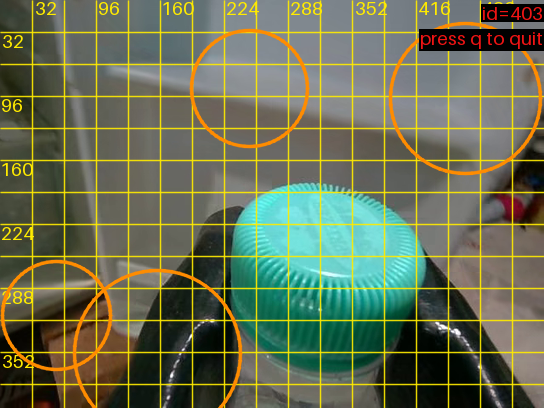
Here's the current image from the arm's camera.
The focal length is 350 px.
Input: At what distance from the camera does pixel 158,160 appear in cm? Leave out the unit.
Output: 35.9
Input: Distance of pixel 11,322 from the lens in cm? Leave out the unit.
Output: 47.3
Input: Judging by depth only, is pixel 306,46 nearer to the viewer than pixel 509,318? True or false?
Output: true
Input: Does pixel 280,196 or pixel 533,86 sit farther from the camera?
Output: pixel 533,86
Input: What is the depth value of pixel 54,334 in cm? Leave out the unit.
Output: 51.4
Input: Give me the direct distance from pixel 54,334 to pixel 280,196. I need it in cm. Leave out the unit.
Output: 59.3
